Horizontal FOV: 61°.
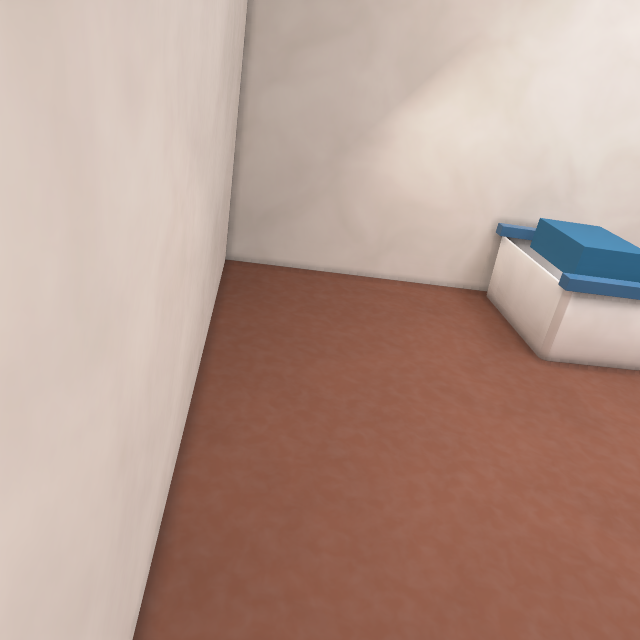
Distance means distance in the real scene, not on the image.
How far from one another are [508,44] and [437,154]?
1.711 ft

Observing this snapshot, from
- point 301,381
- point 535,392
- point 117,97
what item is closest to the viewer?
point 117,97

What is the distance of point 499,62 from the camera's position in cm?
232.8

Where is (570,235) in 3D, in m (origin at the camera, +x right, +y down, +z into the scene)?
(1.028, -0.347, 2.218)

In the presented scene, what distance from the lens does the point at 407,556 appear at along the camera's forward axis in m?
1.193

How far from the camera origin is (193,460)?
4.451 ft

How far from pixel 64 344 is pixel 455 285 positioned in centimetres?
254.6

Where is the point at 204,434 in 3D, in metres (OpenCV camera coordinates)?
(-0.310, 0.308, 1.452)

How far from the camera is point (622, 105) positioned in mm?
2446

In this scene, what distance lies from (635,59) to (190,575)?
2655 millimetres

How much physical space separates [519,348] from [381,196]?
0.935 metres

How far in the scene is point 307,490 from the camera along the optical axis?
1.326m

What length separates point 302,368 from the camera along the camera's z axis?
183.7 centimetres

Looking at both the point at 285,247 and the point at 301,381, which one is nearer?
the point at 301,381

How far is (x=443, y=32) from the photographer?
7.418 feet

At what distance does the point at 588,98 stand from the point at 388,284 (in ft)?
3.989

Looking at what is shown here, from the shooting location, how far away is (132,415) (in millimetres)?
713

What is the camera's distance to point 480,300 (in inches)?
105.74

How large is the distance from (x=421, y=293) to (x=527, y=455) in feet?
3.870

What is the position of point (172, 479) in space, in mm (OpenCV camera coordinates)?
(-351, 380, 1288)

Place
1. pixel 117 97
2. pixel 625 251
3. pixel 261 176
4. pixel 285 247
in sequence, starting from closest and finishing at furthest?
pixel 117 97, pixel 625 251, pixel 261 176, pixel 285 247

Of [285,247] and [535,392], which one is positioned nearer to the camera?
[535,392]

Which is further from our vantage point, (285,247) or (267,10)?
(285,247)
